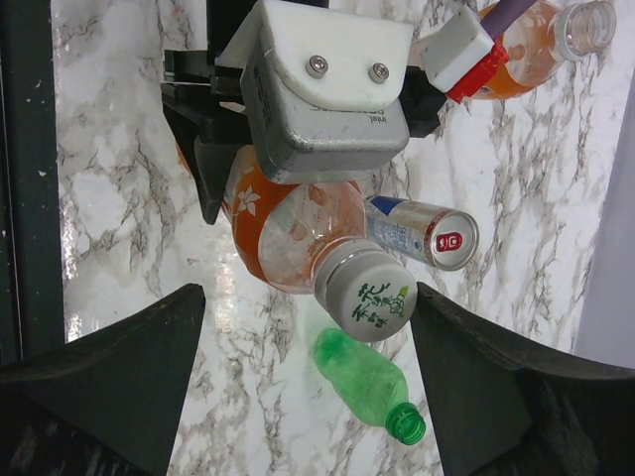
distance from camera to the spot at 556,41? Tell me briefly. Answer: 227 mm.
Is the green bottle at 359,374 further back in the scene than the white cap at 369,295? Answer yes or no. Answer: yes
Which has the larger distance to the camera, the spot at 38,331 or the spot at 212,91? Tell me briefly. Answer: It would be the spot at 38,331.
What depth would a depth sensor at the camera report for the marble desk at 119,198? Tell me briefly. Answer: Somewhere near 343 mm.
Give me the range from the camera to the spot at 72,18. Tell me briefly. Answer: The spot at 72,18 sits about 305 mm away.
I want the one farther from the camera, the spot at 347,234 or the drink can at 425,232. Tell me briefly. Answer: The drink can at 425,232 is farther.
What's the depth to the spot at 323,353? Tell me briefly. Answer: Its depth is about 426 mm.
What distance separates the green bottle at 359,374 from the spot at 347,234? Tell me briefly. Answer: About 244 mm.
